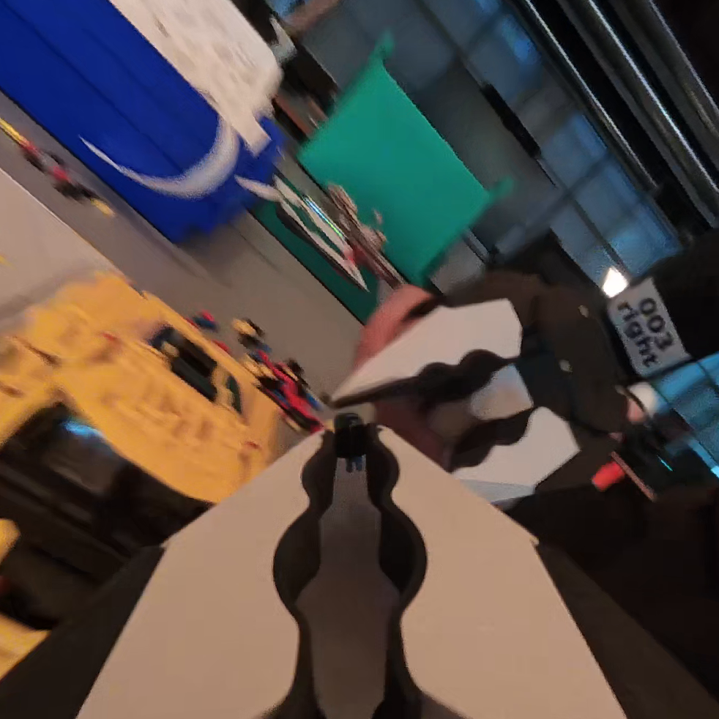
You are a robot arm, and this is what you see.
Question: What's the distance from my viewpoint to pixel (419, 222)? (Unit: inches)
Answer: 57.3 inches

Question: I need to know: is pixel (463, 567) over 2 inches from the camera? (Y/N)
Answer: Y

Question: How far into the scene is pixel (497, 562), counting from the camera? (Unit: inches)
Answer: 3.4 inches

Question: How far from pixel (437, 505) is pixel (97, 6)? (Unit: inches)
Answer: 18.8 inches

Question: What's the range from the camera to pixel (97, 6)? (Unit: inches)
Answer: 18.1 inches

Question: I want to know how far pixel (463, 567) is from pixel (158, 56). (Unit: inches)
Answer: 18.6 inches

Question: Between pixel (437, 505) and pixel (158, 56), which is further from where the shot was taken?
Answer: pixel (158, 56)

